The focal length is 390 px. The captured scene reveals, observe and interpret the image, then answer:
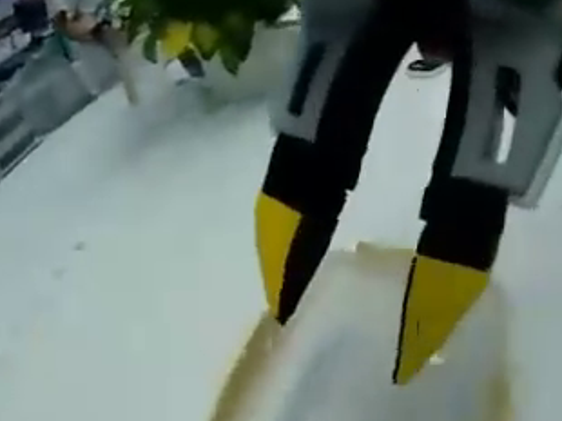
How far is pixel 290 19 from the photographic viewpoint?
554 mm

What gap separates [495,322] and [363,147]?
0.162 meters

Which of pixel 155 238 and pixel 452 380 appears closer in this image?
pixel 452 380

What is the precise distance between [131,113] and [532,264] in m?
0.753

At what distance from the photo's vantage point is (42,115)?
2.306 metres

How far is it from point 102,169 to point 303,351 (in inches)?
18.39

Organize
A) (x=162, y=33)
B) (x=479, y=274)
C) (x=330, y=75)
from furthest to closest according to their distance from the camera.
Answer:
(x=162, y=33), (x=330, y=75), (x=479, y=274)

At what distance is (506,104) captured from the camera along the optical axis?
0.088 m

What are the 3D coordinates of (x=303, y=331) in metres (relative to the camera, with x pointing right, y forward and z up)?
(0.014, 0.249, -0.081)

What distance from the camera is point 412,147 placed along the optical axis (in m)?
0.394

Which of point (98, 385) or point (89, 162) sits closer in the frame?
point (98, 385)

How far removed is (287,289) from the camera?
13.9cm

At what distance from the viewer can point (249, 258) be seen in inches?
12.46

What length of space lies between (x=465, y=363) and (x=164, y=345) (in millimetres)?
214

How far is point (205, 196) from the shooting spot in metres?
0.407

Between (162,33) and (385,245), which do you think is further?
(162,33)

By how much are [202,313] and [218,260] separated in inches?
2.14

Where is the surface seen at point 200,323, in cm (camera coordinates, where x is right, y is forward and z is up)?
(-6.3, 27.6, -8.2)

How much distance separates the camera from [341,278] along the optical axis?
27.5cm

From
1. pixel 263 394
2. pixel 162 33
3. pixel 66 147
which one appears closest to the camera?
pixel 263 394

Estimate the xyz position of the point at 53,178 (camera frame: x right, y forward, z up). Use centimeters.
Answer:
(-42.1, 61.5, 7.5)

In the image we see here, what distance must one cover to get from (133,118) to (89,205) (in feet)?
0.953

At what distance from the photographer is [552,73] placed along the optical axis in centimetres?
7.6
